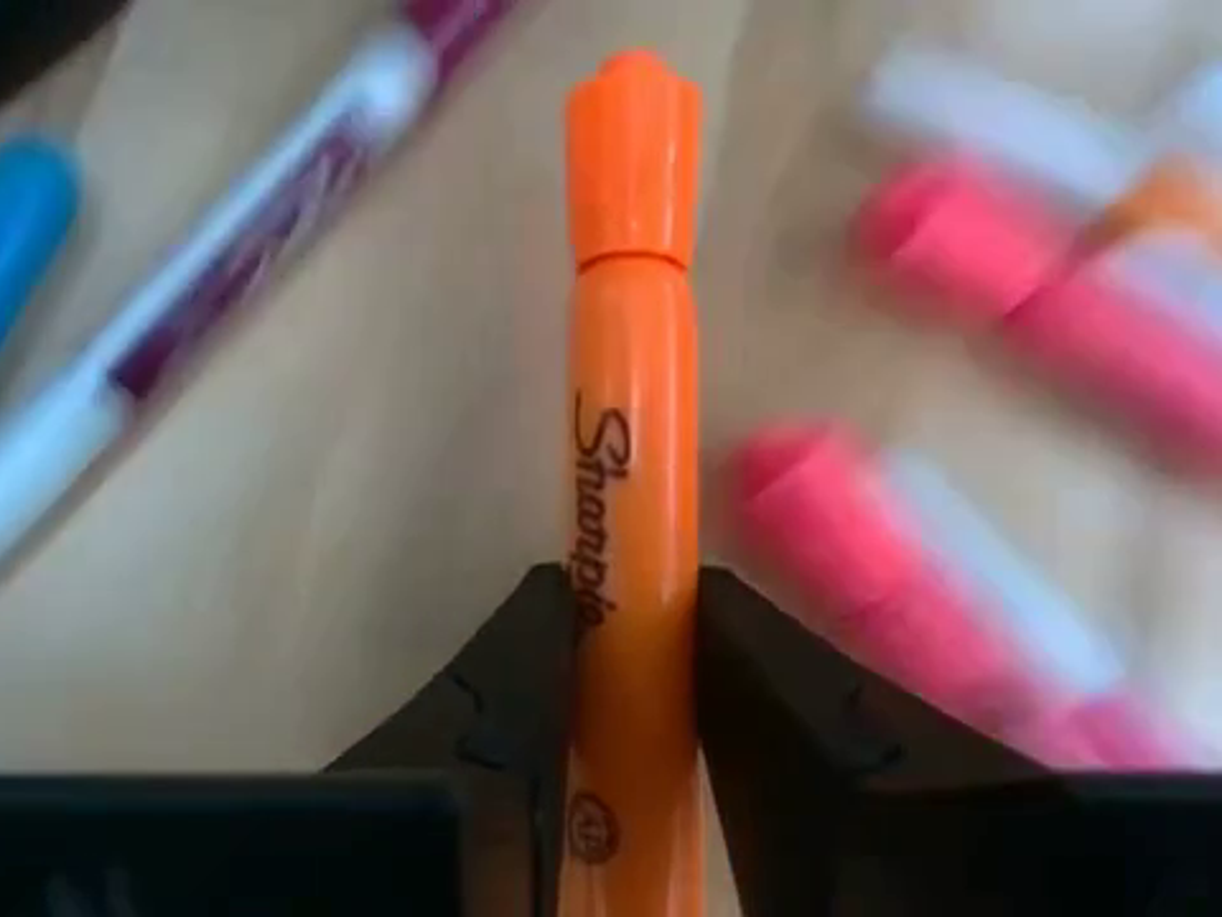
distance camera to the cap seen at [630, 154]	10.1 cm
the cap seen at [630, 154]_width	1.6 cm
the orange Sharpie highlighter seen at [630, 436] camera depth	9.7 cm
dist the orange Sharpie highlighter seen at [630, 436] to the cap seen at [630, 154]	3.5 cm
